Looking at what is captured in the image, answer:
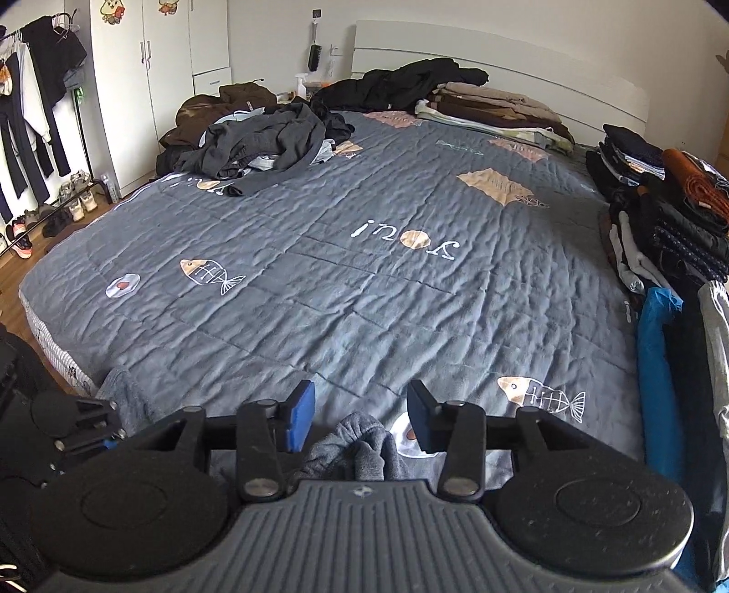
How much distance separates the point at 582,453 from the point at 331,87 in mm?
1811

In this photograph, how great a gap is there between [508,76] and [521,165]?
2.653ft

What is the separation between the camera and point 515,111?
118.2cm

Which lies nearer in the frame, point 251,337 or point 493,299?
point 251,337

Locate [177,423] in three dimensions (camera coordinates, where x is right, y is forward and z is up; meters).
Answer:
(-0.048, 0.076, -0.030)

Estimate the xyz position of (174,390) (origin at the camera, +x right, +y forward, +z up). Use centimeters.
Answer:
(-23.4, 37.3, -10.0)

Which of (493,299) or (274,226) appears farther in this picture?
(274,226)

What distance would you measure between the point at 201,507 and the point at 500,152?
1.30 meters

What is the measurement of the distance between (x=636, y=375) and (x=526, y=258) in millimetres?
307

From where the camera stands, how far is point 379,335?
0.46m

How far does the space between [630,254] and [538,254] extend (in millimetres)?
219

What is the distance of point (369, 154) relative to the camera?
0.94 meters

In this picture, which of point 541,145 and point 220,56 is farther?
point 220,56

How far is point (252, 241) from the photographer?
60.4cm

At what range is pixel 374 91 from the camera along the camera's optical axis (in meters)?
1.37

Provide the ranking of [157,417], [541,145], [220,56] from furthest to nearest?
[220,56], [541,145], [157,417]

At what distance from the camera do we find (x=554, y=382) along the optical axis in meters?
0.41

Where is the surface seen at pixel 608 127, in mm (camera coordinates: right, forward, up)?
(963, 929, 715)

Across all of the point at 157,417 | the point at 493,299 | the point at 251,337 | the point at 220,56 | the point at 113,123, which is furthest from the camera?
the point at 220,56

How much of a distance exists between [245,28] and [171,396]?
264.5cm

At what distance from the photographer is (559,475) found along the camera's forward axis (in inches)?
2.17

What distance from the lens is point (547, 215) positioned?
746mm

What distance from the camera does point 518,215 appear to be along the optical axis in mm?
726
